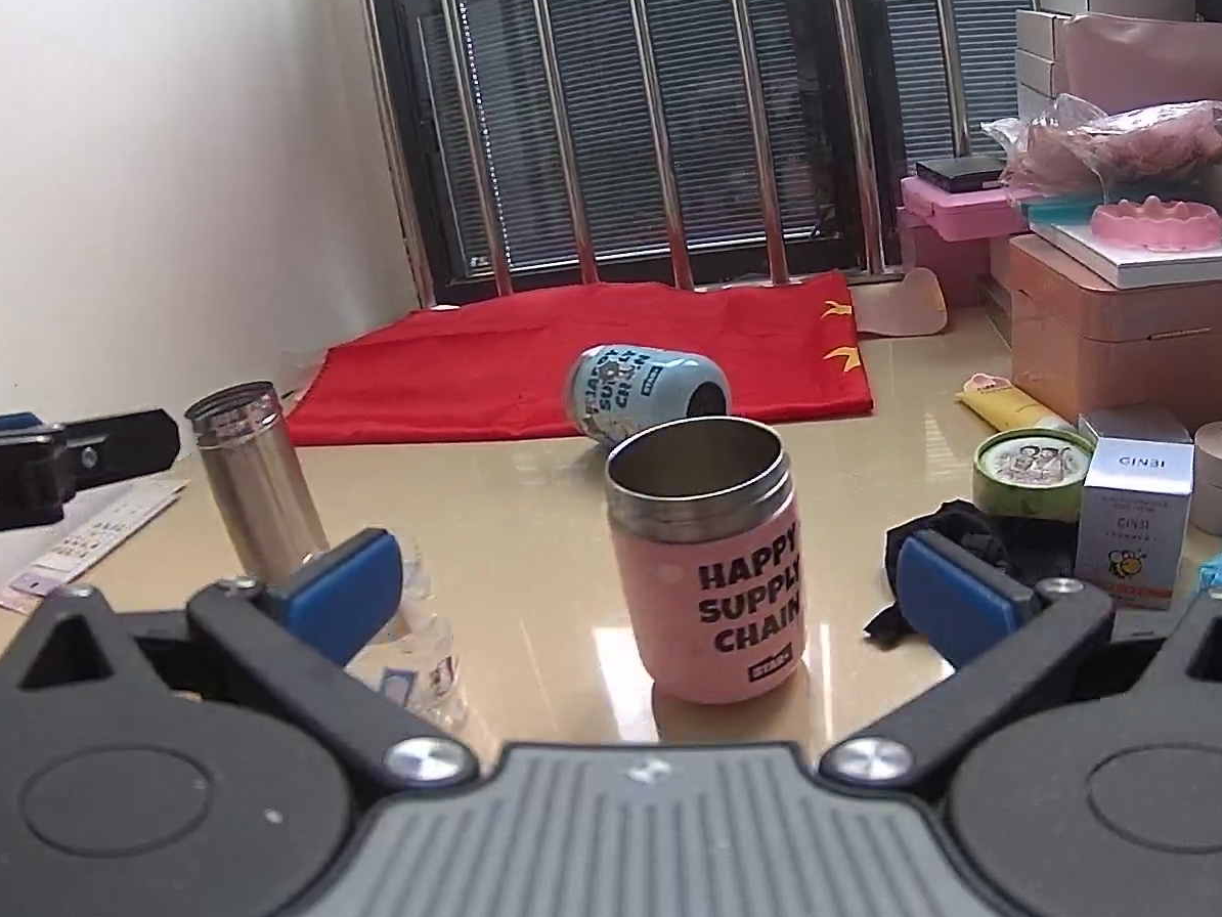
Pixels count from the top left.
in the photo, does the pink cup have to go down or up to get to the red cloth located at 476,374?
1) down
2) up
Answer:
2
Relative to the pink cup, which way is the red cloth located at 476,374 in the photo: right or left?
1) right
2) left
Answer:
2
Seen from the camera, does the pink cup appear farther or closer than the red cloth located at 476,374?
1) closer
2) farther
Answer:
1
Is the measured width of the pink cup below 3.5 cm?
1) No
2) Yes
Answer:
1
